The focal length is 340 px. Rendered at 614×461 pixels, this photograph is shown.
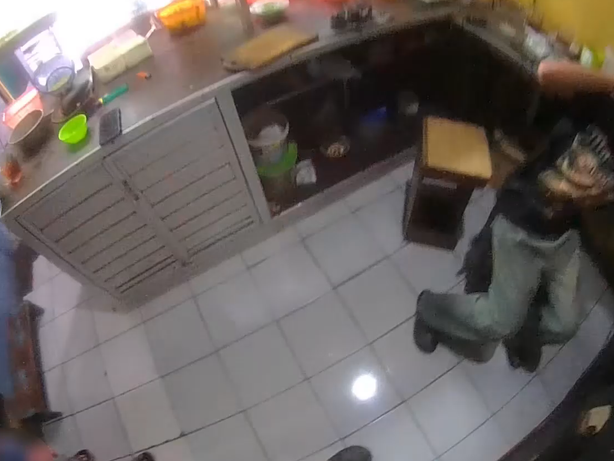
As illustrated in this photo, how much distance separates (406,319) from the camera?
4.803 ft

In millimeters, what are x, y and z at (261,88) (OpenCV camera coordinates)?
(-211, -696, 1563)

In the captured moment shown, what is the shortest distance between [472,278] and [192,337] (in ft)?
4.585

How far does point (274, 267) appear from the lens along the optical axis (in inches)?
64.36

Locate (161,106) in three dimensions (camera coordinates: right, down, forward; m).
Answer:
(-0.438, -0.386, 0.931)

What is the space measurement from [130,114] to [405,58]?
1465 mm

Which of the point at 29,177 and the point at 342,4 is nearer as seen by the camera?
the point at 29,177

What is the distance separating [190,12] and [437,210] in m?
1.417

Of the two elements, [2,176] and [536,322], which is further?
[536,322]

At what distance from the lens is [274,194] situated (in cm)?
157.6

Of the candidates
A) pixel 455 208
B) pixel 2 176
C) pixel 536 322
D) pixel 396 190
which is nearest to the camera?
pixel 2 176

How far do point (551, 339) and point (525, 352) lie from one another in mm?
131

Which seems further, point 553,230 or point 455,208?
point 455,208

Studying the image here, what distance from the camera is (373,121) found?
71.57 inches

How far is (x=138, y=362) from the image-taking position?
1.472m

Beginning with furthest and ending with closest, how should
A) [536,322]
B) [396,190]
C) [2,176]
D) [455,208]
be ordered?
[396,190], [455,208], [536,322], [2,176]

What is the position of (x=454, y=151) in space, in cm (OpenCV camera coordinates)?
(56.7, -29.9, 119.1)

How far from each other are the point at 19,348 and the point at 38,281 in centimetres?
59.5

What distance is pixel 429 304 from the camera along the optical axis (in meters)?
1.365

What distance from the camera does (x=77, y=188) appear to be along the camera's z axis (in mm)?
943

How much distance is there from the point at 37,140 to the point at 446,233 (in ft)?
5.902

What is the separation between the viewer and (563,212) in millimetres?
866

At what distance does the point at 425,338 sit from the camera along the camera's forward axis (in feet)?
4.481
